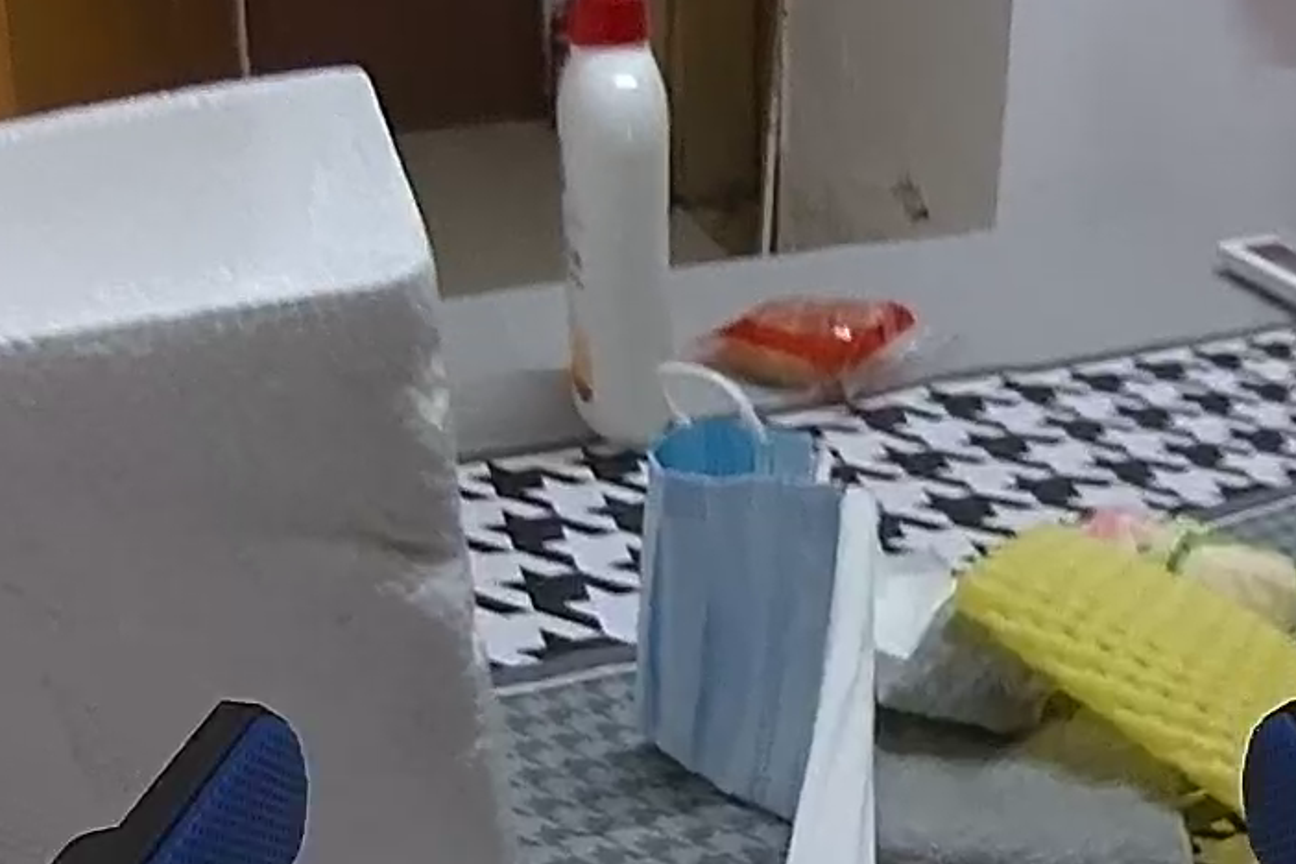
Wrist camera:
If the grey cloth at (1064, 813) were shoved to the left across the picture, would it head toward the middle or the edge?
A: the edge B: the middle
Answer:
B
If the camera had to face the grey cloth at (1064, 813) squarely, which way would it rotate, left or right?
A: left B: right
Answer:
B
